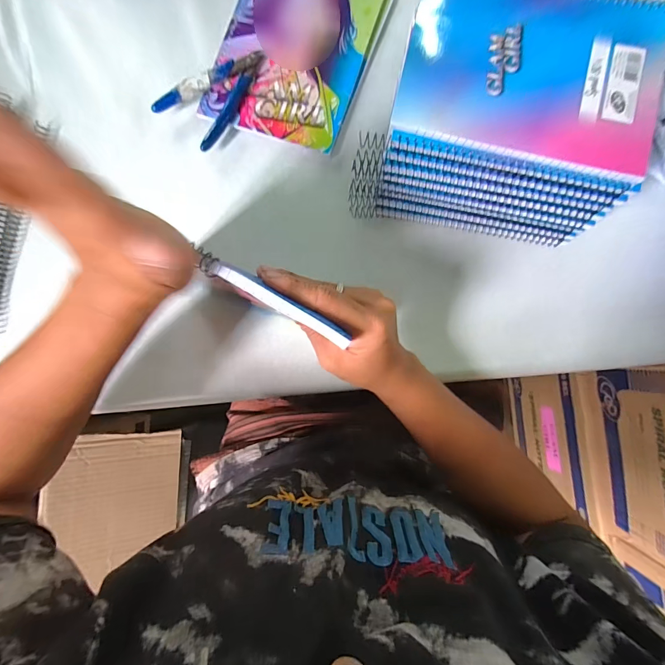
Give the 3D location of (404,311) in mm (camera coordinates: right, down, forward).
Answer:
(74, -22, 372)

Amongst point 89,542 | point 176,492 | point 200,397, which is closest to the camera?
point 200,397

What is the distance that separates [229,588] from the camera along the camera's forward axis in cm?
19.1

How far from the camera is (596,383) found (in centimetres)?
65.9

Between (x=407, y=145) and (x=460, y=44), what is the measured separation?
0.089m

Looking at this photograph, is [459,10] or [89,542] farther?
[89,542]

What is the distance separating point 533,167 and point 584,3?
0.138m

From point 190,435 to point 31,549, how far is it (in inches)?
31.72

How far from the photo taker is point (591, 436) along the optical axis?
0.678m

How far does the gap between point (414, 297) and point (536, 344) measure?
0.423 feet

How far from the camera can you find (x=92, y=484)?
1.642ft

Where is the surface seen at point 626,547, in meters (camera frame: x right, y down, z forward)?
(0.510, 0.373, 0.616)

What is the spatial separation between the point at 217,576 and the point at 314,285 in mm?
176

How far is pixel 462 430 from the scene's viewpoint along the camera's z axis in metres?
0.291

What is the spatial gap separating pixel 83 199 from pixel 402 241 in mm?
286

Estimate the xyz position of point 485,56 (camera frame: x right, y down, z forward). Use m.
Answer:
(0.121, -0.218, 0.284)

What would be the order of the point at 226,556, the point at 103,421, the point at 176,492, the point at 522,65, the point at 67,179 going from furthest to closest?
the point at 103,421, the point at 176,492, the point at 522,65, the point at 226,556, the point at 67,179

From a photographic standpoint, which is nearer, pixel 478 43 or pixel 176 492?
pixel 478 43

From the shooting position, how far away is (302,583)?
0.631 feet

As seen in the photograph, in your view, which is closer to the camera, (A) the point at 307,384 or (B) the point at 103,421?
(A) the point at 307,384

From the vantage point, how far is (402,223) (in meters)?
0.367

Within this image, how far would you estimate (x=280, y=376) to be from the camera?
358mm

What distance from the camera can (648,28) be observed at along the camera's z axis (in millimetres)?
281
